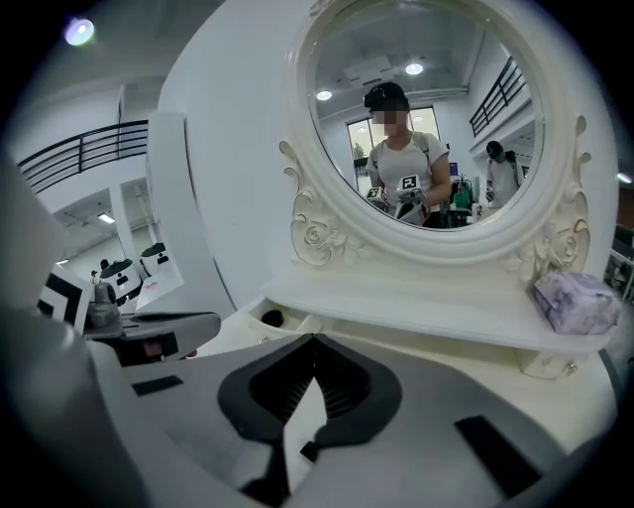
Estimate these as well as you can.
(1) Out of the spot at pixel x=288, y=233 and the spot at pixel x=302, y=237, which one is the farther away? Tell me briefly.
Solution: The more distant is the spot at pixel x=288, y=233.
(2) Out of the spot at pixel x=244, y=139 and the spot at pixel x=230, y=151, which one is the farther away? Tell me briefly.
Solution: The more distant is the spot at pixel x=230, y=151.
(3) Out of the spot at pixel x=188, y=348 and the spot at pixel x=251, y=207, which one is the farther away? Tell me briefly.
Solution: The more distant is the spot at pixel x=251, y=207.
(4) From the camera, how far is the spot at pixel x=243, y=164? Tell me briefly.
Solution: About 0.427 m from the camera.
